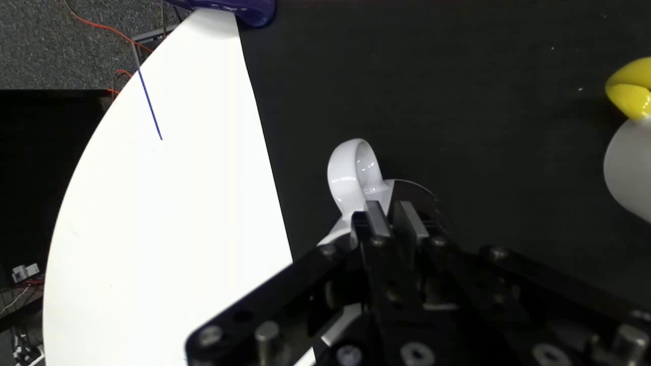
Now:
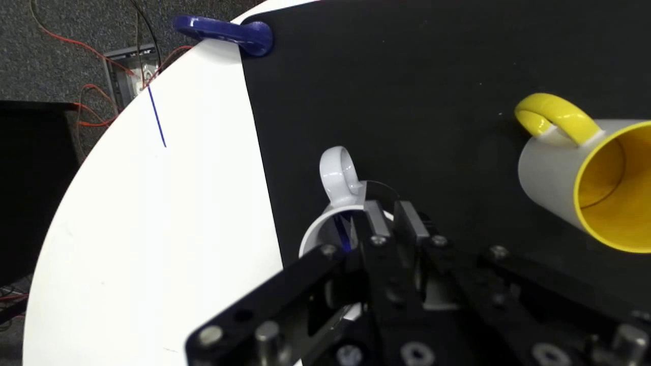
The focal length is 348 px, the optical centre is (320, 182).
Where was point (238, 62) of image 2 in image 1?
[235, 35]
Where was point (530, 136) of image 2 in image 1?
[625, 119]
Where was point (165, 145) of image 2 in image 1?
[161, 138]
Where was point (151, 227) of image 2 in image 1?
[154, 229]
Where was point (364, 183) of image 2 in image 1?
[390, 183]
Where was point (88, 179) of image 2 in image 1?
[86, 176]
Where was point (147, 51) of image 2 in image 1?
hidden
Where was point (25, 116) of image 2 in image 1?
[60, 104]
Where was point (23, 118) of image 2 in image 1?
[59, 106]
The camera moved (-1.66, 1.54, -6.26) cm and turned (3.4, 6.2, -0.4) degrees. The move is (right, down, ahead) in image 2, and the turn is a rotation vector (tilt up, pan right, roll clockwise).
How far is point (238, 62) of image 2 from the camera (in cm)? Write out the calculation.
Same point in image 1: (235, 35)
Lens distortion: small
With the camera's turn undone = (235, 35) rotated by (-3.4, -6.2, 0.4) degrees = (197, 54)
Disparity in x = 197 - 238 = -41 px
Pixels from centre = 197 - 320 = -123 px
Depth = (focal length * move right - pixels from centre * move ahead) / disparity = (348 * (-1.66) - (-123) * (-6.26)) / (-41) = (-577.68 - 769.98) / (-41) = -1347.66 / (-41) = 32.9 cm
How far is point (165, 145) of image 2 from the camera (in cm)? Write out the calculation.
Same point in image 1: (161, 138)
Lens distortion: small
With the camera's turn undone = (161, 138) rotated by (-3.4, -6.2, 0.4) degrees = (114, 156)
Disparity in x = 114 - 165 = -51 px
Pixels from centre = 114 - 320 = -206 px
Depth = (focal length * move right - pixels from centre * move ahead) / disparity = (348 * (-1.66) - (-206) * (-6.26)) / (-51) = (-577.68 - 1289.56) / (-51) = -1867.24 / (-51) = 36.6 cm
